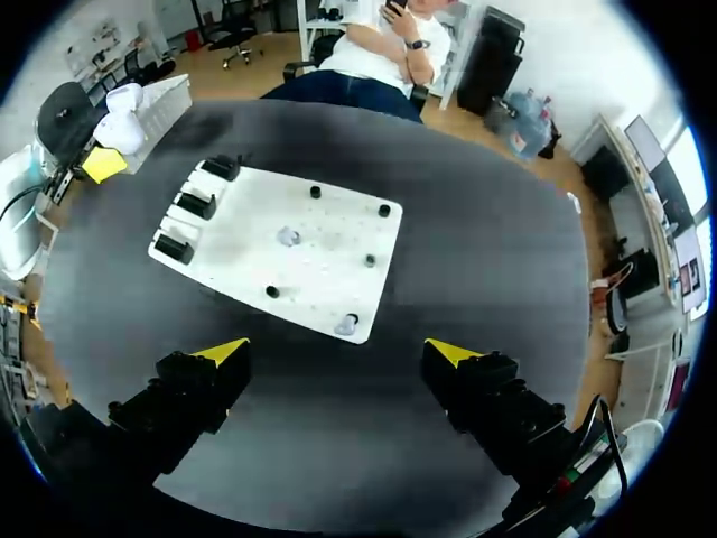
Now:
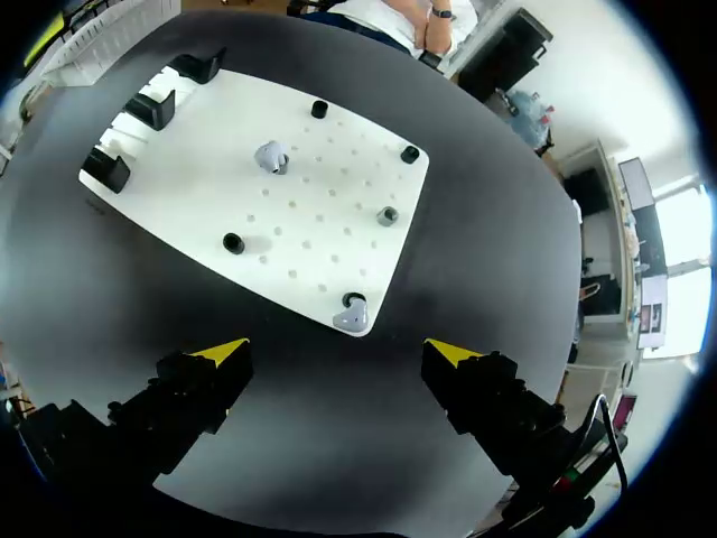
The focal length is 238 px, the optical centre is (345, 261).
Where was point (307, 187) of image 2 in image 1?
[314, 250]
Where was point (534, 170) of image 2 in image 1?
[518, 182]
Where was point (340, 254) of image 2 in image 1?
[340, 290]
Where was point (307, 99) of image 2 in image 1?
[306, 184]
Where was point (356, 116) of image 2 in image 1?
[343, 189]
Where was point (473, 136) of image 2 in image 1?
[445, 173]
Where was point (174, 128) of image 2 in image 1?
[218, 217]
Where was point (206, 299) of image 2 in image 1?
[257, 328]
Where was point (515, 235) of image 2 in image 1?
[496, 249]
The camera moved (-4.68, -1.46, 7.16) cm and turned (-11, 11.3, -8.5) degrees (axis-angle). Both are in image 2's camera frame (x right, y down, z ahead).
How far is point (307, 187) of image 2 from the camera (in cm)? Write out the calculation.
Match in image 1: (314, 250)
Lens distortion: small
Corrected for the turn = (314, 250) rotated by (11, -11.3, 8.5) degrees = (268, 193)
Shift in x = 268 - 307 = -39 px
Pixels from centre = 268 - 345 = -77 px
Depth = (focal length * move right - pixels from centre * move ahead) / shift = (238 * (-4.68) - (-77) * 7.16) / (-39) = (-1113.84 - (-551.32)) / (-39) = -562.52 / (-39) = 14.4 cm
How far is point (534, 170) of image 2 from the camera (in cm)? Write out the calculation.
Match in image 1: (518, 182)
Lens distortion: too large to triangulate
Depth by eye: about 25.4 cm
